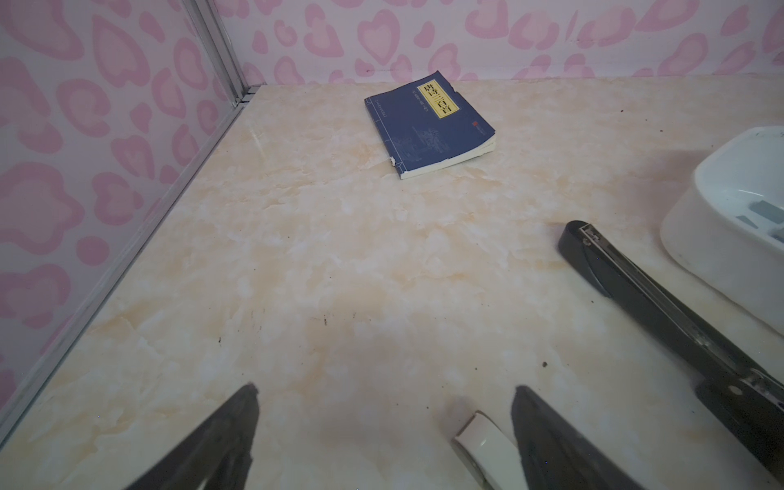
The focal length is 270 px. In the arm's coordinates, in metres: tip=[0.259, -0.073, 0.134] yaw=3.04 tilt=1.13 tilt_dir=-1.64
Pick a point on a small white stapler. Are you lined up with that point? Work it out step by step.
Small white stapler: pixel (483, 441)
Going straight down, the gripper lands at: (389, 440)
Gap right in the picture ≈ 0.058 m
Gap up in the picture ≈ -0.004 m
Picture right, in the arm's axes = (cos(yaw), sin(yaw)) = (cos(3.04), sin(3.04)) = (-0.995, 0.101)
Picture up, in the arm's axes = (-sin(yaw), cos(yaw)) = (-0.101, -0.995)
Move = gap right * picture right + gap up * picture up = 0.058 * (-0.995, 0.101) + (-0.004) * (-0.101, -0.995) = (-0.057, 0.010) m
Target = tip + move = (0.259, -0.073) + (-0.057, 0.010) = (0.202, -0.063) m
Length of the move = sqrt((-0.057)^2 + 0.010^2) = 0.058 m
Lined up (within 0.02 m)? 0.058 >= 0.02, so no
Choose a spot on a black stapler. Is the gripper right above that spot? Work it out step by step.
Black stapler: pixel (636, 292)
Going straight down, the gripper lands at: (389, 440)
Gap right in the picture ≈ 0.196 m
Gap up in the picture ≈ 0.084 m
Picture right, in the arm's axes = (cos(yaw), sin(yaw)) = (cos(3.04), sin(3.04)) = (-0.995, 0.101)
Picture up, in the arm's axes = (-sin(yaw), cos(yaw)) = (-0.101, -0.995)
Move = gap right * picture right + gap up * picture up = 0.196 * (-0.995, 0.101) + 0.084 * (-0.101, -0.995) = (-0.204, -0.064) m
Target = tip + move = (0.259, -0.073) + (-0.204, -0.064) = (0.055, -0.137) m
Length of the move = sqrt((-0.204)^2 + (-0.064)^2) = 0.214 m
Lined up (within 0.02 m)? 0.214 >= 0.02, so no
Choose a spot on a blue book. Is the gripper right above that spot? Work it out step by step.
Blue book: pixel (428, 123)
Going straight down, the gripper lands at: (389, 440)
Gap right in the picture ≈ 0.064 m
Gap up in the picture ≈ 0.346 m
Picture right, in the arm's axes = (cos(yaw), sin(yaw)) = (cos(3.04), sin(3.04)) = (-0.995, 0.101)
Picture up, in the arm's axes = (-sin(yaw), cos(yaw)) = (-0.101, -0.995)
Move = gap right * picture right + gap up * picture up = 0.064 * (-0.995, 0.101) + 0.346 * (-0.101, -0.995) = (-0.099, -0.338) m
Target = tip + move = (0.259, -0.073) + (-0.099, -0.338) = (0.160, -0.411) m
Length of the move = sqrt((-0.099)^2 + (-0.338)^2) = 0.352 m
Lined up (within 0.02 m)? 0.352 >= 0.02, so no
